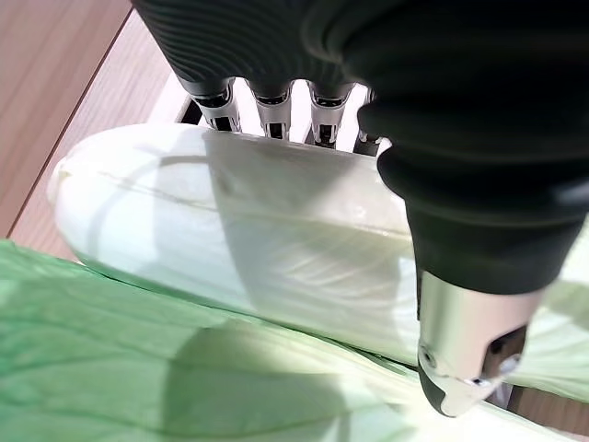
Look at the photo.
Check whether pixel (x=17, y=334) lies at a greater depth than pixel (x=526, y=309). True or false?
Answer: True.
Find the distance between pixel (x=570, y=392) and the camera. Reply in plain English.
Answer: That's 14.8 centimeters.
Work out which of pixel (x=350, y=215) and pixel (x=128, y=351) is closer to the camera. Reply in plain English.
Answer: Pixel (x=350, y=215), it seems.
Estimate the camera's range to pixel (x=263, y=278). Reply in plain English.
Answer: The camera is 12.3 centimeters from pixel (x=263, y=278).
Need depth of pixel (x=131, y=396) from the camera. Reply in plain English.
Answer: Approximately 11.9 centimeters.
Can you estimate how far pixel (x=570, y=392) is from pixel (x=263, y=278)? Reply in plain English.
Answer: Roughly 16.9 centimeters.
